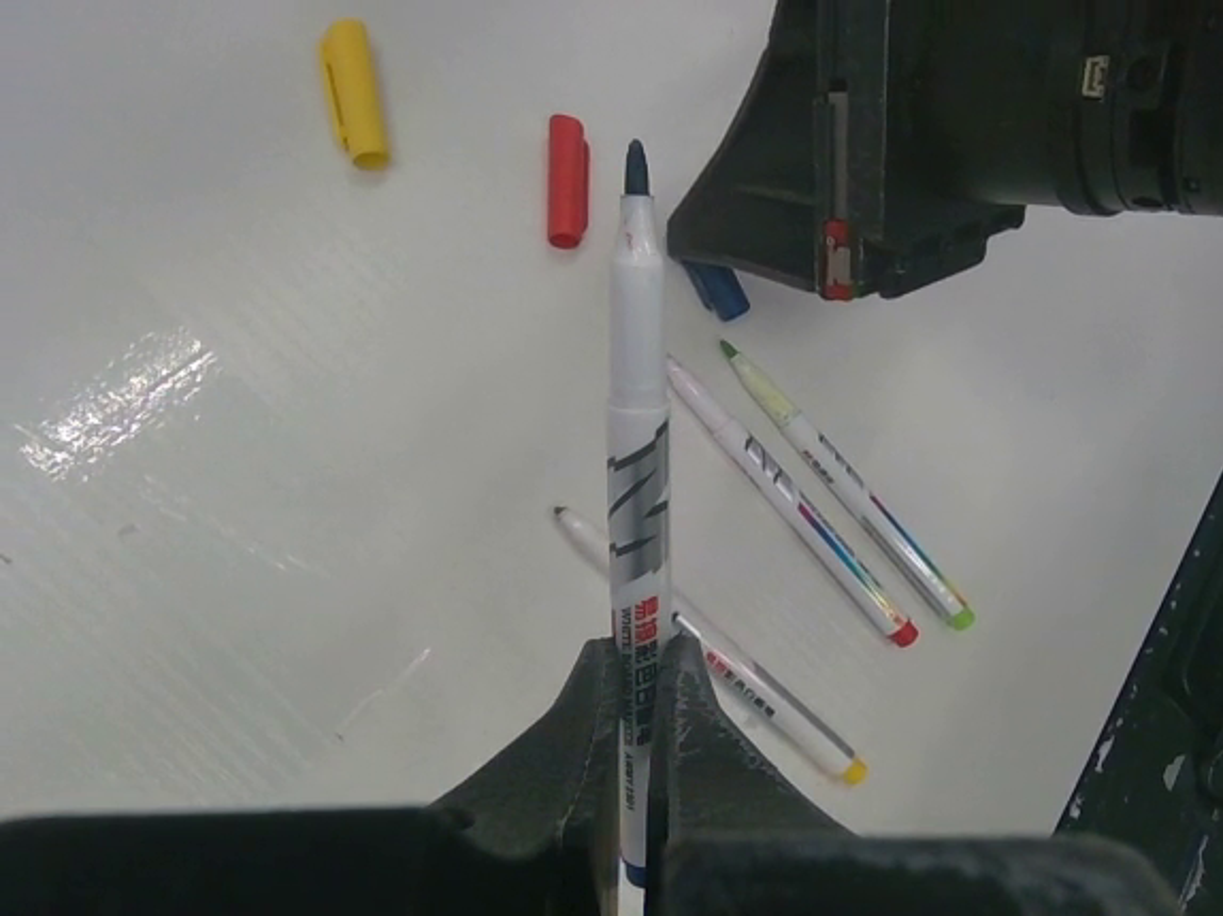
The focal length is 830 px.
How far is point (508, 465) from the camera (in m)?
0.242
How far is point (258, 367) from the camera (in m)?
0.217
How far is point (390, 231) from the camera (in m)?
0.240
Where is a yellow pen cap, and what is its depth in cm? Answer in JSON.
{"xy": [348, 62], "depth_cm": 23.5}
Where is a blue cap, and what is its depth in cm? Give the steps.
Position in the image: (716, 286)
Edge pixels: (706, 265), (733, 318)
Span in the image = sqrt((733 - 706)**2 + (318 - 265)**2) = 59 px
True span ~ 2.0 cm
Depth = focal length * true span / span in the image = 830 * 2.0 / 59 = 28.1 cm
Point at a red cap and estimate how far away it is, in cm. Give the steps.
Position in the image: (565, 128)
Edge pixels: (568, 116), (568, 248)
Span in the image = 248 - 116 = 132 px
True span ~ 4.4 cm
Depth = focal length * true span / span in the image = 830 * 4.4 / 132 = 27.7 cm
